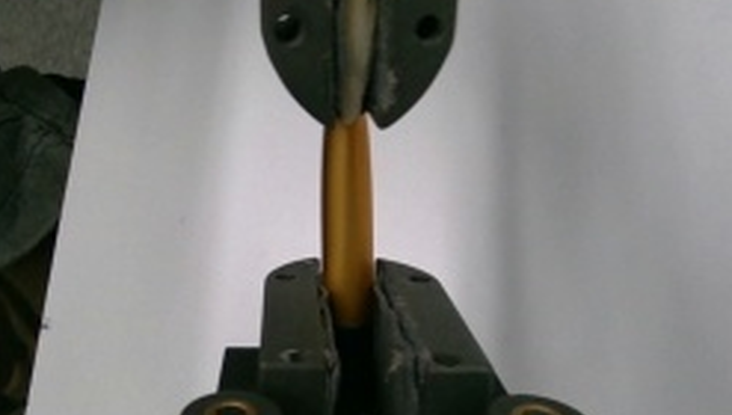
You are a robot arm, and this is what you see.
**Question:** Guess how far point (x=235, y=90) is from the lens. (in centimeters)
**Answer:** Measured from the camera, point (x=235, y=90) is 23.5 cm away.

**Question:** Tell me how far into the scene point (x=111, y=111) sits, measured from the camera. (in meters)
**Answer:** Looking through the camera, point (x=111, y=111) is about 0.230 m away.

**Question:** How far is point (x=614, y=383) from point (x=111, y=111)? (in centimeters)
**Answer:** The estimated distance from point (x=111, y=111) to point (x=614, y=383) is 19.1 cm.

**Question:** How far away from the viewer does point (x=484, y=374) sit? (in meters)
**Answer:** Point (x=484, y=374) has a depth from the camera of 0.074 m.

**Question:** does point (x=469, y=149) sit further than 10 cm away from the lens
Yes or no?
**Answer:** Yes

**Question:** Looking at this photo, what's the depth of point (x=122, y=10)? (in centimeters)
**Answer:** In this image, the depth of point (x=122, y=10) is roughly 24.9 cm.

